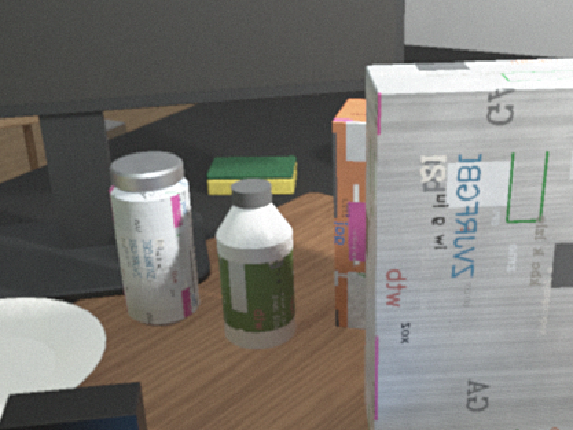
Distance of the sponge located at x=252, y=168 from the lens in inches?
36.7 in
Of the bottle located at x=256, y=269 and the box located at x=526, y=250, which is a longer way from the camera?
The bottle
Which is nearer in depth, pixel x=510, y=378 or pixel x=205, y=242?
Pixel x=510, y=378
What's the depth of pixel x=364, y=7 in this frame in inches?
28.5 in
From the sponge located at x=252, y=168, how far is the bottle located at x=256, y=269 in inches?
14.0 in
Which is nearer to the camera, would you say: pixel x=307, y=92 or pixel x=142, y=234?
Pixel x=142, y=234
